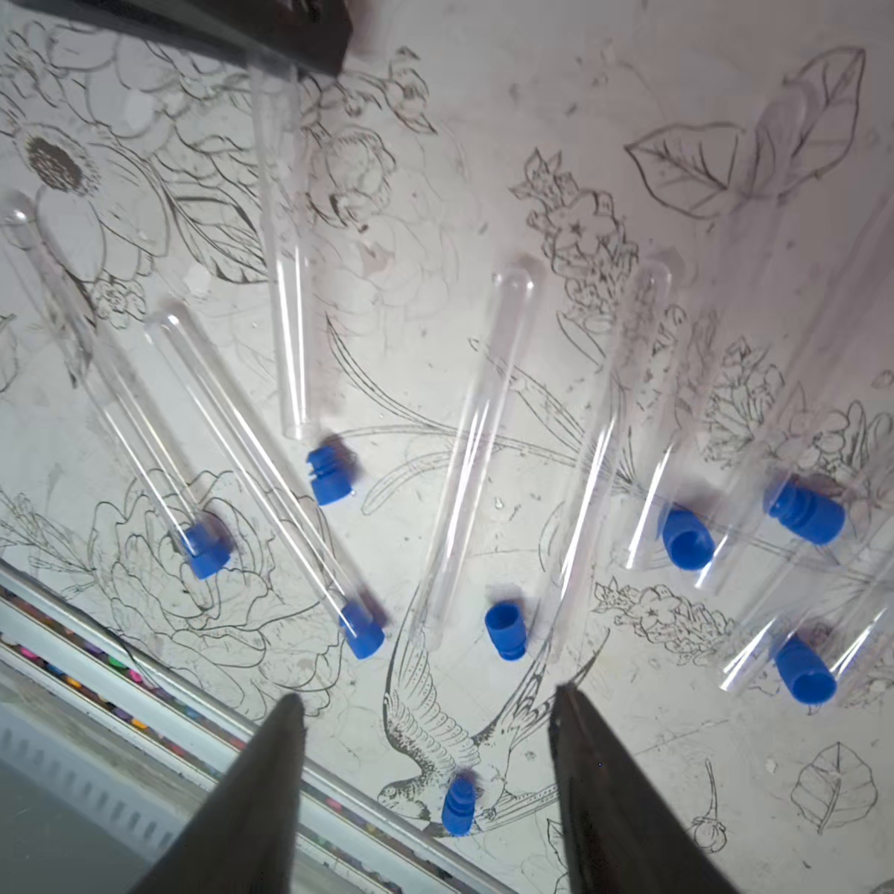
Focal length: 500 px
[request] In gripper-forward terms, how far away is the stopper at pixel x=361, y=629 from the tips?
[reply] 0.100 meters.
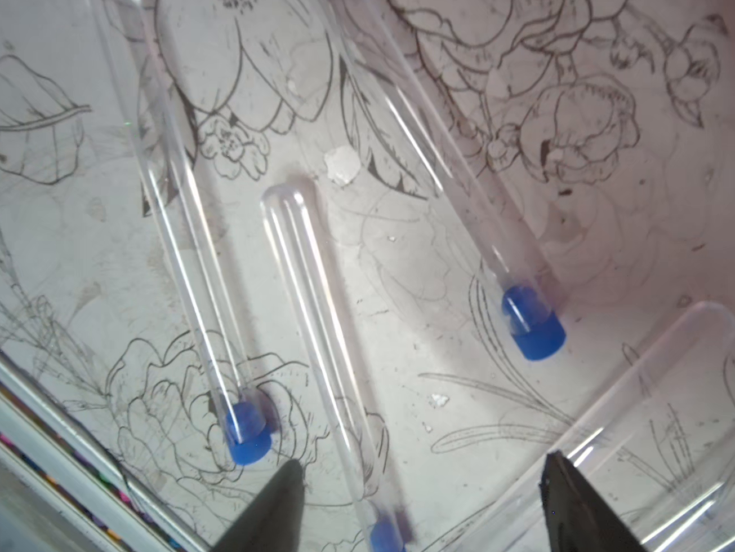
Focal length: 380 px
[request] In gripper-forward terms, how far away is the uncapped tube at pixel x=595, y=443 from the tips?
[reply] 0.037 meters.
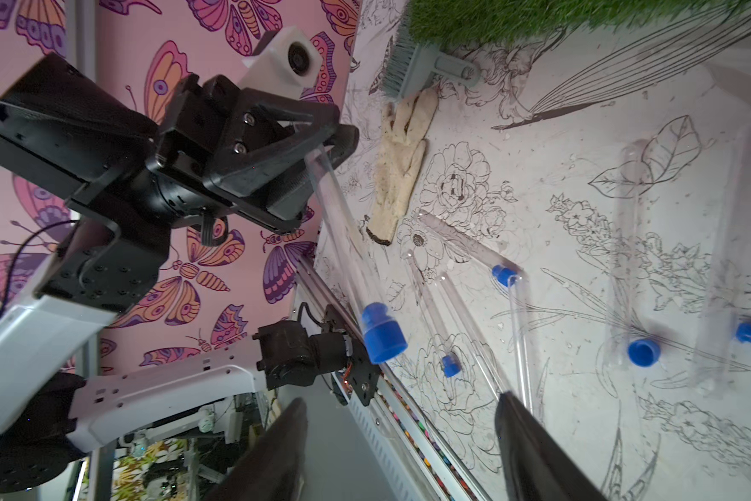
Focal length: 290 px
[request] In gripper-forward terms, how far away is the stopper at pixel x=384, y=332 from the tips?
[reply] 0.027 meters.
